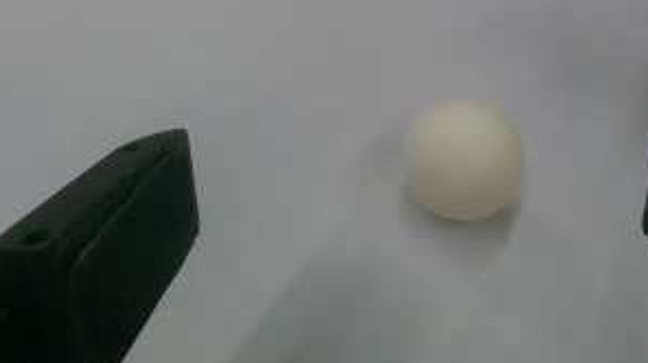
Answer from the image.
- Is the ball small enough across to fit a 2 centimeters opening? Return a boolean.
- False
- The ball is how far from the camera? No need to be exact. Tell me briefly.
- Roughly 14 centimeters.
